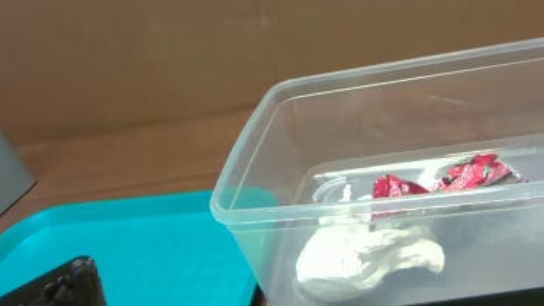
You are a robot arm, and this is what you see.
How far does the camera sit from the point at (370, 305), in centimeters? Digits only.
30
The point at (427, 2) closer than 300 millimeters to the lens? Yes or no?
No.
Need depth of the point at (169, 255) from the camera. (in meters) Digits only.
0.43
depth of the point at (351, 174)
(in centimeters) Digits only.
44
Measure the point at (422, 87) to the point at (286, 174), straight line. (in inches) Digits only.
5
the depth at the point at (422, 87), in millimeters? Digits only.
391
